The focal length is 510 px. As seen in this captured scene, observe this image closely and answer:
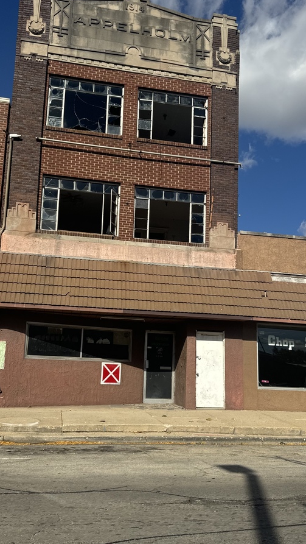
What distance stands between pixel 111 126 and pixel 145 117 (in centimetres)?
125

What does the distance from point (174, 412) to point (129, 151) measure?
331 inches

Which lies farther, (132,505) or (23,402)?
(23,402)

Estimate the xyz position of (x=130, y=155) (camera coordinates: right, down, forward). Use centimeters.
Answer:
(-73, -378, 1673)

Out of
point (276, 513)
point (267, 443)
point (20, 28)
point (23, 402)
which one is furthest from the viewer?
point (20, 28)

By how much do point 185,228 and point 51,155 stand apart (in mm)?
5107

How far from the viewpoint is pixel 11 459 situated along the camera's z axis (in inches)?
317

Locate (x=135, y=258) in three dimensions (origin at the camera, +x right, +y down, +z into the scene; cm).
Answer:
(-53, -41, 1575)

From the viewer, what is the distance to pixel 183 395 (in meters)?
14.7

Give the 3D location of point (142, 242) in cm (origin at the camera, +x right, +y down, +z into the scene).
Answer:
(-35, -94, 1618)

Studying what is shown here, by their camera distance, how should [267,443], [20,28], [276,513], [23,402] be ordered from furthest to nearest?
[20,28], [23,402], [267,443], [276,513]

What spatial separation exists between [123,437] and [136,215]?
323 inches

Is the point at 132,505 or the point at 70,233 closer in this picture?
the point at 132,505

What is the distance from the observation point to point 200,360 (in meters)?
14.9

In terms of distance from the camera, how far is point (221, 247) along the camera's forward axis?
648 inches

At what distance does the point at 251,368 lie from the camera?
15.2m

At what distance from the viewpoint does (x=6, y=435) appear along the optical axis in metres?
9.99

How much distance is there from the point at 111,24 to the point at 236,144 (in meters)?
5.79

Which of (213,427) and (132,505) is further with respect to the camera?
(213,427)

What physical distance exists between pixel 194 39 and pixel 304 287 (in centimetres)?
941

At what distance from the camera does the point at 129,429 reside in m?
10.9

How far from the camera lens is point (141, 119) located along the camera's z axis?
17289mm

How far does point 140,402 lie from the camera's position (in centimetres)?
1515
